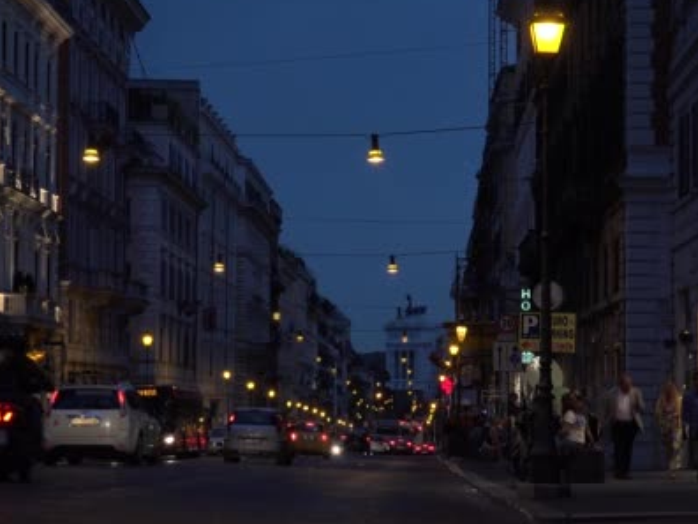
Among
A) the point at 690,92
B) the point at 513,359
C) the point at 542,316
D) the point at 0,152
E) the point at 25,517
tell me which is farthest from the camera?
the point at 0,152

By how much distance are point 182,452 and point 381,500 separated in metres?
40.7

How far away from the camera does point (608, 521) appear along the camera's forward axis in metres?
21.7

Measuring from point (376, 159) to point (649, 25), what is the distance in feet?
47.6

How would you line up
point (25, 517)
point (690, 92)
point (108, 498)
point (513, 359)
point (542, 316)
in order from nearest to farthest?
point (25, 517) → point (108, 498) → point (542, 316) → point (690, 92) → point (513, 359)

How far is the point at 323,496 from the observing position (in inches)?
1045

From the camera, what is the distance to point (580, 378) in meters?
60.4

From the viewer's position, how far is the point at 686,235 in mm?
41431

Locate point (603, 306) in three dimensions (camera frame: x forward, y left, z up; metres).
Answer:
(51.18, -6.13, -1.06)

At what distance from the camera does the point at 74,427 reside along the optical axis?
40.6 metres

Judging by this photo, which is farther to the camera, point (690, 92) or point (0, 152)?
point (0, 152)

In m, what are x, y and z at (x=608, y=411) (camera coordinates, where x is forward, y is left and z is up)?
(36.80, -4.50, -2.59)

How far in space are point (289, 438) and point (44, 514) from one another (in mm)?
35531

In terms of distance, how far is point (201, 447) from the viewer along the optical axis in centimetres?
7400

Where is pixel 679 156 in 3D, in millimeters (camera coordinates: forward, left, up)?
(42359, -6583, 2108)

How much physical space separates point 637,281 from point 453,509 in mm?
21670

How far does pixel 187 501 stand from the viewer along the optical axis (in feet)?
77.5

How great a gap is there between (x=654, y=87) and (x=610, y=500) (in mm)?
20144

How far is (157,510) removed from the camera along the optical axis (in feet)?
70.0

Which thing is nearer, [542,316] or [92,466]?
[542,316]

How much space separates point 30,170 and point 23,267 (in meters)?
3.55

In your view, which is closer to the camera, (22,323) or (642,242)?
(642,242)

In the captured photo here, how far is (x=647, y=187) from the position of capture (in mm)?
45076
